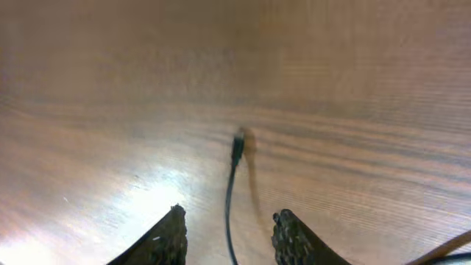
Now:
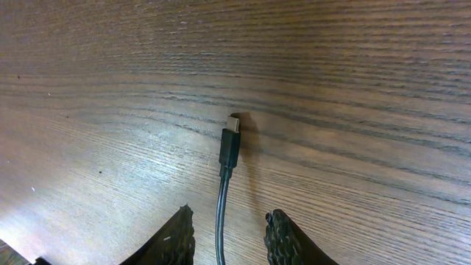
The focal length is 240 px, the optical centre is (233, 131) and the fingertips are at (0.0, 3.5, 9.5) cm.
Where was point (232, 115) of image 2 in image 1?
[241, 129]
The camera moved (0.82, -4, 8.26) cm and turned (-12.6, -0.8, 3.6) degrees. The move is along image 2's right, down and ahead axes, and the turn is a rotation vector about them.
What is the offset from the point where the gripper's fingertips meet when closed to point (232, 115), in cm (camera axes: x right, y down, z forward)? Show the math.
Same point in image 1: (241, 129)
Lens distortion: small
With the camera's turn undone = (241, 129) rotated by (12.6, 0.8, -3.6) degrees = (243, 75)
Disparity in y = 75 − 115 = -40 px
Pixels from centre = 75 − 131 = -56 px
Depth = (focal length × move down − pixels from centre × move ahead) / disparity = (240 × (-4) − (-56) × 8.26) / (-40) = (-960 − (-462.56)) / (-40) = -497.44 / (-40) = 12.4 cm
Right of the camera = (x − centre x) × depth / focal length = (232 − 233) × 12.4 / 240 = -0.1 cm
Down from the camera = (y − centre y) × depth / focal length = (115 − 131) × 12.4 / 240 = -0.8 cm
Offset = (right, down, depth) − fingertips = (-0.1, -0.8, 12.4) − (0.0, 3.5, 9.5) = (-0.1, -4.3, 2.9) cm
Is that point where the fingertips would close? no
